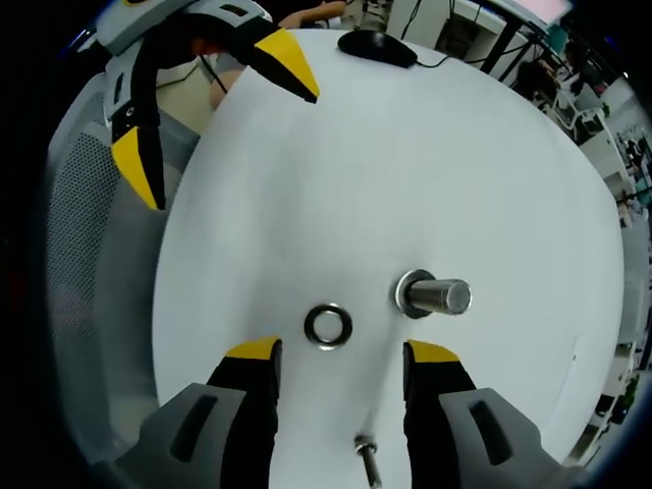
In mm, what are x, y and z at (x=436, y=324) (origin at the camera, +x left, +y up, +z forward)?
(-84, -62, 156)

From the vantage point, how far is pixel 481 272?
16.3 cm

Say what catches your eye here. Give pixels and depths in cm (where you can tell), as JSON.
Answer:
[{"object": "bolt", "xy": [434, 295], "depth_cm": 10.7}, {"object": "washer", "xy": [328, 326], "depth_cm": 15.4}, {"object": "black mouse", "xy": [377, 46]}]

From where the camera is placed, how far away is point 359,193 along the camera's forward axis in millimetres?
172

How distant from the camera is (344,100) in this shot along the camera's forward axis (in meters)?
0.190

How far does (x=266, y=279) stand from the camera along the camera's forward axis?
159mm

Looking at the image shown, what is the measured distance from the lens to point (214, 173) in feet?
0.571

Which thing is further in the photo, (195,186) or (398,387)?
(195,186)

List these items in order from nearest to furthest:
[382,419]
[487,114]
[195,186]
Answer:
[382,419] < [195,186] < [487,114]

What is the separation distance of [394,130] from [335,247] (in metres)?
0.130

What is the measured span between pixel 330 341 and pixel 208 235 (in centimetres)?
13.4

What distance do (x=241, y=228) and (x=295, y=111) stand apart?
0.131m

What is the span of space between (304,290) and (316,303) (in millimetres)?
13

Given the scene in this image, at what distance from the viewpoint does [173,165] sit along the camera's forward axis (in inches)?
6.90

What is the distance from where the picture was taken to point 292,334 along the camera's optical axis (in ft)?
0.502

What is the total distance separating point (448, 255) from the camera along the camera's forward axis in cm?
16.5

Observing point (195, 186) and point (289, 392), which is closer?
point (289, 392)

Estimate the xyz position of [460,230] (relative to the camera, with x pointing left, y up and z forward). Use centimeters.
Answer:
(-11.3, 1.6, 16.9)
